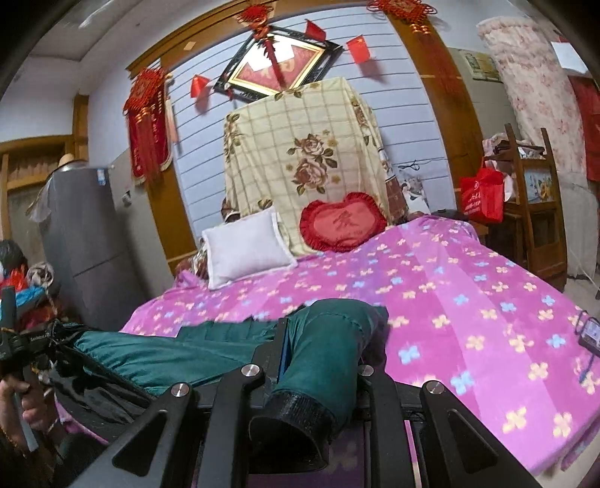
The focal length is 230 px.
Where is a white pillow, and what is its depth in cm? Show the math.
Location: (244, 248)
Edges: (207, 258), (281, 237)
Span in pixels = √((281 − 207)² + (258 − 237)²) = 77 px
Real span ≈ 38.5 cm
Distance from the camera = focal length × real span ÷ span in pixels = 230 × 38.5 ÷ 77 = 115.0 cm
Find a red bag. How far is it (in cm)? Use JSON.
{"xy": [482, 193], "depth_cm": 86.8}
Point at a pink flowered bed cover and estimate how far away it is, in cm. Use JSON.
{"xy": [473, 322], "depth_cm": 32.9}
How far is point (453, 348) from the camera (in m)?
0.298
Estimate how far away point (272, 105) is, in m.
1.054
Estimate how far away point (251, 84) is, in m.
1.108
